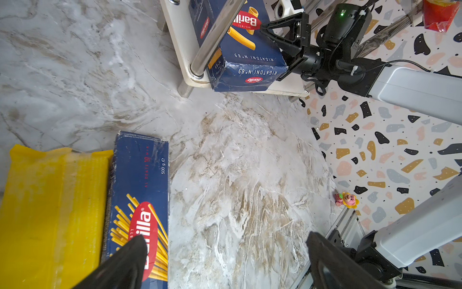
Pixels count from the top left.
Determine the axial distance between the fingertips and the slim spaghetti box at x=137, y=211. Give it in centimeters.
8.8
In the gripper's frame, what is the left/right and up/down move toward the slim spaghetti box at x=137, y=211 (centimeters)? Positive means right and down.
-11.5, 6.8
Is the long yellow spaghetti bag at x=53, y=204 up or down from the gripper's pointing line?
down
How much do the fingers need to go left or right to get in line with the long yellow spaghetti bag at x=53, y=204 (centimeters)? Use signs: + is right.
-18.8
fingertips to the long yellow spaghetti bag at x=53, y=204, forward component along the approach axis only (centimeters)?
6.9
